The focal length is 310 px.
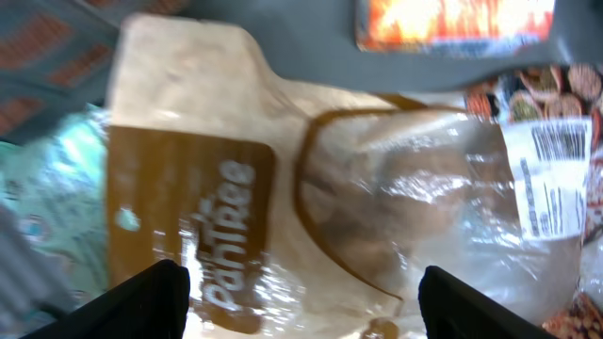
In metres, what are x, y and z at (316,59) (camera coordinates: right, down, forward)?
(0.006, -0.052, 0.143)

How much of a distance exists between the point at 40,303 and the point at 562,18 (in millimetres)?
289

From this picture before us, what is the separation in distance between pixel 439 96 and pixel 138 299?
143 millimetres

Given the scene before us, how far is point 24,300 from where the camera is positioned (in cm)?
15.5

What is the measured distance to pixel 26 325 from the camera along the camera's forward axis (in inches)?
5.59

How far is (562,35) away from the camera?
14.2 centimetres

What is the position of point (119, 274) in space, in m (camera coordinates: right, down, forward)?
(-0.074, 0.042, 0.122)

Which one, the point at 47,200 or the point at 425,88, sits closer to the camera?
the point at 47,200

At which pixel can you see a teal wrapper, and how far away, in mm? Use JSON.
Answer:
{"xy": [47, 198], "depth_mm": 121}

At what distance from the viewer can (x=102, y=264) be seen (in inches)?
4.92

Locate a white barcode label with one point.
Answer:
(557, 179)

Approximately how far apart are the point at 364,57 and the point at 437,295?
106 millimetres

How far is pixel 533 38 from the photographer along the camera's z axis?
0.13m

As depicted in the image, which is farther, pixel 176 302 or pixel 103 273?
pixel 103 273

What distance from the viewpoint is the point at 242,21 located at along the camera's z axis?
0.454ft

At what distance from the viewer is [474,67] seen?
0.478 feet

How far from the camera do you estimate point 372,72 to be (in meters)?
0.14

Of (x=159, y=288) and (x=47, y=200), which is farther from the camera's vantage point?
(x=47, y=200)

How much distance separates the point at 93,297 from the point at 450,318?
5.28 inches

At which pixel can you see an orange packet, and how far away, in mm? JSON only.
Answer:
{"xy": [453, 22], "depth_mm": 123}
